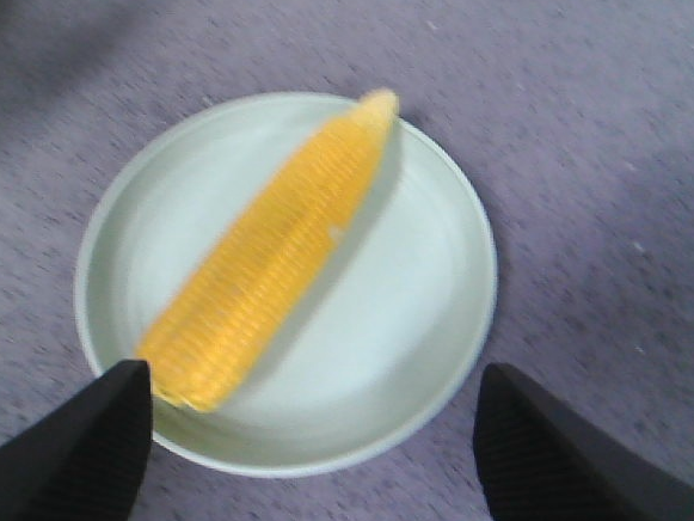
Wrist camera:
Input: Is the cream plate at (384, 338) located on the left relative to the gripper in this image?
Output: No.
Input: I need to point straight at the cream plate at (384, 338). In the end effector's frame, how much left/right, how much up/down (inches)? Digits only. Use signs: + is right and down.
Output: (1.3, 2.7)
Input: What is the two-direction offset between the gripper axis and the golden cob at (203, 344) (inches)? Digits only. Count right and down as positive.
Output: (-1.8, 1.9)
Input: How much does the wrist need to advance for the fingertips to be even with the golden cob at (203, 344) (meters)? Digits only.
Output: 0.110
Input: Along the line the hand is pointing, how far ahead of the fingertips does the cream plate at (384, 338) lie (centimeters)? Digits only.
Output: 14.9
